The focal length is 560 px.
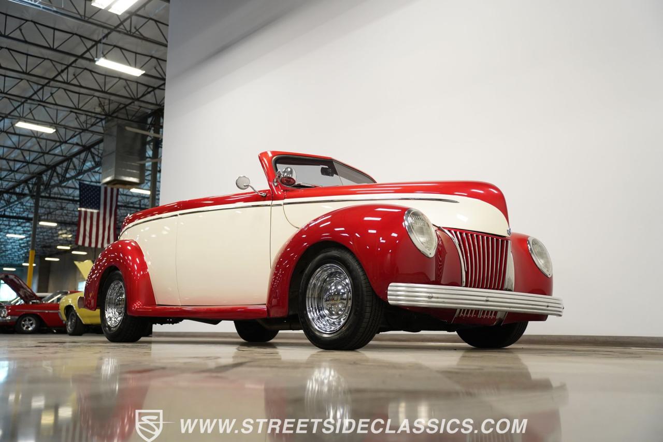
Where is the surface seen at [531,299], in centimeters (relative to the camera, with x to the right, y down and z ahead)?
(128, 50, 361)

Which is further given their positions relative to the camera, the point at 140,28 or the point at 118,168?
the point at 118,168

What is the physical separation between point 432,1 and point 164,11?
9883 mm

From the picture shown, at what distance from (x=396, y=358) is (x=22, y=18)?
15.8 m

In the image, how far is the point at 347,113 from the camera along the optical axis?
7320 millimetres

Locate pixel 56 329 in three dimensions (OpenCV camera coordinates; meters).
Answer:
(-7.29, 2.88, 14.93)

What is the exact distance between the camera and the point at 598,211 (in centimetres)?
504

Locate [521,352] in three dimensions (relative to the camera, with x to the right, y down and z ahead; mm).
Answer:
(1225, 843, 3629)

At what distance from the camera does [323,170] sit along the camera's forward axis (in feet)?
16.1

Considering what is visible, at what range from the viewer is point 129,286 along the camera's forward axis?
5.00 metres

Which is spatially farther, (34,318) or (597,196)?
(34,318)

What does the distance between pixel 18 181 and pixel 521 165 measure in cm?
3021

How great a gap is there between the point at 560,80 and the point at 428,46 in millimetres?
1673

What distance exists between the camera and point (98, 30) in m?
15.4

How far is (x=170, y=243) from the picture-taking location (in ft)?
16.2

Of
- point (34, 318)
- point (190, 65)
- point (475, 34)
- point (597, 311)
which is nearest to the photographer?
point (597, 311)

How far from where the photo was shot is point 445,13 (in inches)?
253

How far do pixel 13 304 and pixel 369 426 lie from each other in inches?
631

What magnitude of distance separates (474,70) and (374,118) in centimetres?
140

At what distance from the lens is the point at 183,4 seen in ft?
35.7

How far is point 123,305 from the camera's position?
5.29m

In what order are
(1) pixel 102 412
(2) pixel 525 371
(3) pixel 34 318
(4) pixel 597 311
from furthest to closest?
(3) pixel 34 318
(4) pixel 597 311
(2) pixel 525 371
(1) pixel 102 412

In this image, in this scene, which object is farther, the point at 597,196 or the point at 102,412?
the point at 597,196
